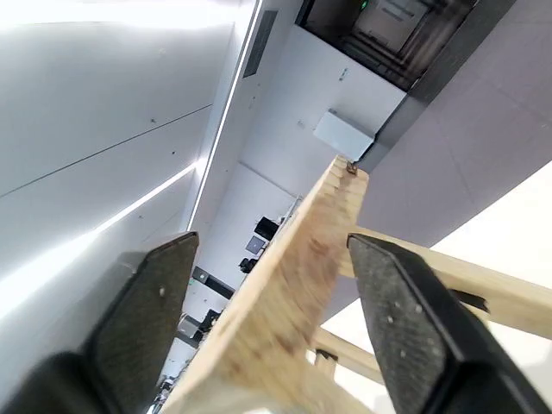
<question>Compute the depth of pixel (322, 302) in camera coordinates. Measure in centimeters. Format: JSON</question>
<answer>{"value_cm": 9.2}</answer>
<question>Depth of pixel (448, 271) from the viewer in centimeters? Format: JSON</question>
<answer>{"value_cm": 12.6}</answer>
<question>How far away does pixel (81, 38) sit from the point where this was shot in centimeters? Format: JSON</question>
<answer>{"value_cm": 167.4}</answer>
